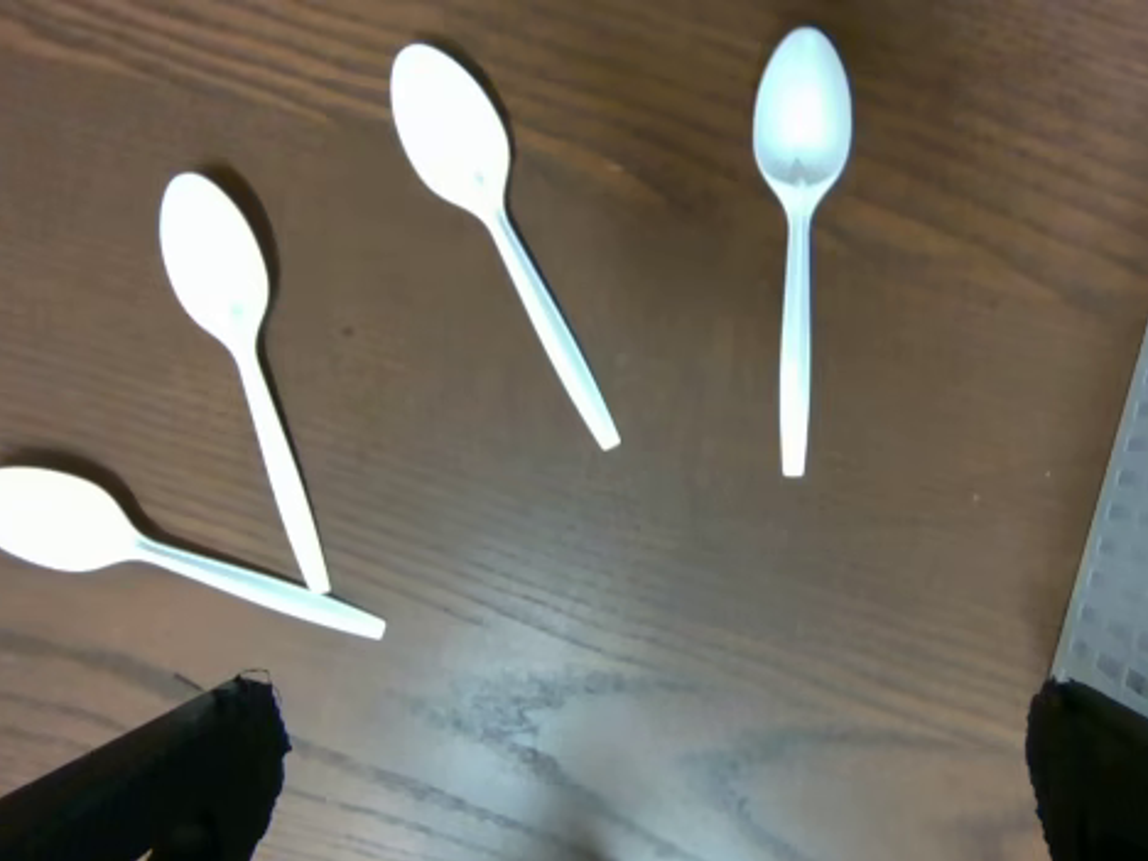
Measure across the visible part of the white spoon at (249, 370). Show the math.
Actual size ≈ 17.0 cm
Edges: (185, 176), (324, 592)
Size in pixels = √((324 − 185)² + (592 − 176)²) = 439 px
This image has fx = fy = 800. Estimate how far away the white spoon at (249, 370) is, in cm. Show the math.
Distance = focal length × actual size ÷ size in pixels = 800 × 17.0 ÷ 439 = 31.0 cm
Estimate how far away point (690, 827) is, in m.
0.323
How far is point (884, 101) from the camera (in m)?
0.311
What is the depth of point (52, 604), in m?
0.321
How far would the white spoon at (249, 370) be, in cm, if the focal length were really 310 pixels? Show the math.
Distance = focal length × actual size ÷ size in pixels = 310 × 17.0 ÷ 439 = 12.0 cm
